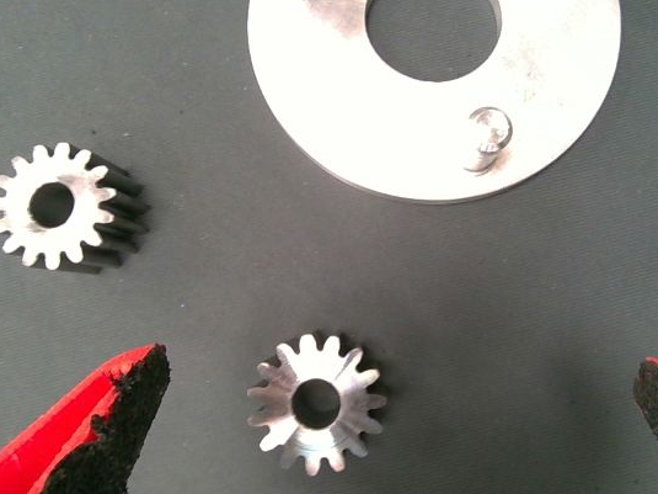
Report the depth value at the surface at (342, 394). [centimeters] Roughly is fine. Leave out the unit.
15
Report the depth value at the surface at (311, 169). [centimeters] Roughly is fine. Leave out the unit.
18
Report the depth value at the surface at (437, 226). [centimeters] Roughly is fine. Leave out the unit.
17
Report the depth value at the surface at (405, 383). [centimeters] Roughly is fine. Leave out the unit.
17
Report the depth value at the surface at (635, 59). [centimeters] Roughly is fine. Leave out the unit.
17
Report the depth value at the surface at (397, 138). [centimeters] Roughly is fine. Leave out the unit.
17
